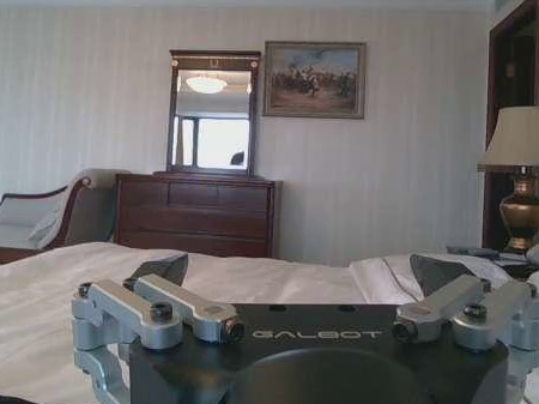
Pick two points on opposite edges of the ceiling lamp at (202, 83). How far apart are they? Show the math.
Physical size ≈ 31.8 cm
Edges: (186, 81), (225, 88)
Apparent size = √((225 − 186)² + (88 − 81)²) = 40 px
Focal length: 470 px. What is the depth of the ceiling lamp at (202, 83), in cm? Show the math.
Depth = focal length × physical size ÷ apparent size = 470 × 31.8 ÷ 40 = 373.6 cm
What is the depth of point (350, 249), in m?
3.575
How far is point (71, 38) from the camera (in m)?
3.857
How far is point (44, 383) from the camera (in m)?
0.691
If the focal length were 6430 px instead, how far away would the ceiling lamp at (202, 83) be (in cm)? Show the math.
Depth = focal length × physical size ÷ apparent size = 6430 × 31.8 ÷ 40 = 5111.9 cm
